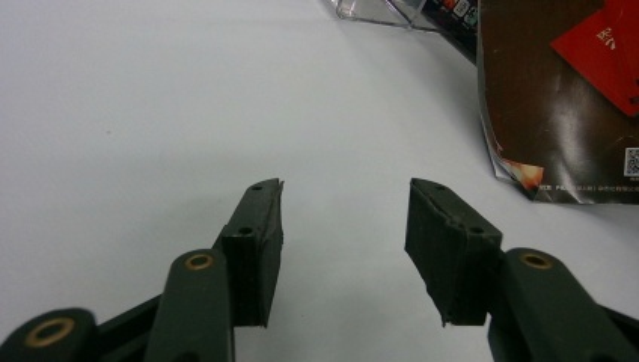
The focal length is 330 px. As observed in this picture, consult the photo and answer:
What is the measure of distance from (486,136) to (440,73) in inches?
2.87

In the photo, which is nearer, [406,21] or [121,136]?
[121,136]

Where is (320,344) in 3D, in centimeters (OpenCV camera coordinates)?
(0.0, 5.3, 10.5)

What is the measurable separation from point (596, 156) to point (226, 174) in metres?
0.214

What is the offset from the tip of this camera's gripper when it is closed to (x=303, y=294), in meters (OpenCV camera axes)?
(-0.015, 0.032, 0.001)

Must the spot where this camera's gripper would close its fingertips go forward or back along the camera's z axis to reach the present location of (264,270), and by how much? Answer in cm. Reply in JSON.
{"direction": "back", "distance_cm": 4.0}

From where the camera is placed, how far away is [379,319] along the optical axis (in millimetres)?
117

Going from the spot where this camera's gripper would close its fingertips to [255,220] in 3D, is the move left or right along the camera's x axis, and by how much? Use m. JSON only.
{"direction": "left", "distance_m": 0.024}

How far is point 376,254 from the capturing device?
0.440 feet

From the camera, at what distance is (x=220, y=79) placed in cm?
17.2

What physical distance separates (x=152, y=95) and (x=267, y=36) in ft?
0.310

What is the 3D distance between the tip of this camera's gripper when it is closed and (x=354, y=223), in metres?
0.030

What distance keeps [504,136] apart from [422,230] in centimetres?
15.6

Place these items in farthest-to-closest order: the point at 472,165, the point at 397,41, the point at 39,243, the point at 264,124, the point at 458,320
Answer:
the point at 397,41 > the point at 472,165 > the point at 264,124 > the point at 39,243 > the point at 458,320

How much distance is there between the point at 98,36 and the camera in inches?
6.38

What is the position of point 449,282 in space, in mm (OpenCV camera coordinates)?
(29, 23, 74)

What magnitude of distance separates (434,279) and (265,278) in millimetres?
41

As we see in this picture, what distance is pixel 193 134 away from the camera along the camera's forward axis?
0.142 metres

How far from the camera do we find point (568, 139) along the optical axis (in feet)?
0.655

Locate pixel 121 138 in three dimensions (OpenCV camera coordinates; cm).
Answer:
(-7.9, -1.7, 13.0)

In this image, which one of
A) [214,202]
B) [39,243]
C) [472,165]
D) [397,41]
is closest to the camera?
[39,243]

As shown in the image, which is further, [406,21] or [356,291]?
[406,21]

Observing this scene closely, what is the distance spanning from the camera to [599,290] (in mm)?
164

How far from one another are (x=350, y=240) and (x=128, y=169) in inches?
3.53

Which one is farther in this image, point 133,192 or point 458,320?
point 133,192

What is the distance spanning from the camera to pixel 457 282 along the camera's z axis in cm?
7.1

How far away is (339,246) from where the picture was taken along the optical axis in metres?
0.131
